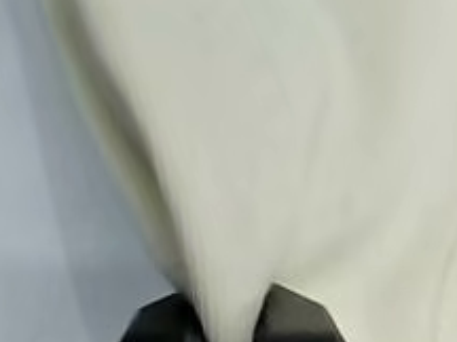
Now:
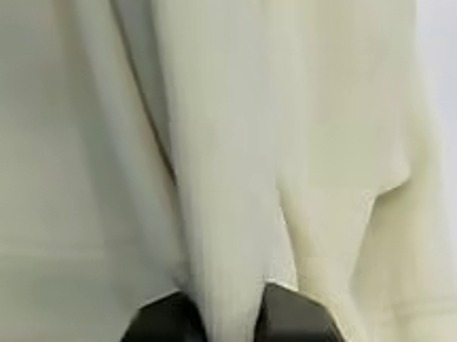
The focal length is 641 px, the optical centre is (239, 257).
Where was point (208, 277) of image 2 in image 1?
moved
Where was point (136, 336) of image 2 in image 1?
on the gripper
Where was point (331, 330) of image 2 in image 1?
on the gripper
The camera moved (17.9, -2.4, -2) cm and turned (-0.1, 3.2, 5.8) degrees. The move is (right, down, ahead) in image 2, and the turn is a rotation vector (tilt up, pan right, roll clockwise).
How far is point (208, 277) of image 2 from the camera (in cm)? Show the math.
Same point in image 1: it moved, so can't triangulate
Depth ≈ 7.9 cm
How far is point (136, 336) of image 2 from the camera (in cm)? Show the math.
Same point in image 1: it moves with the camera, so can't triangulate
Depth ≈ 7.3 cm
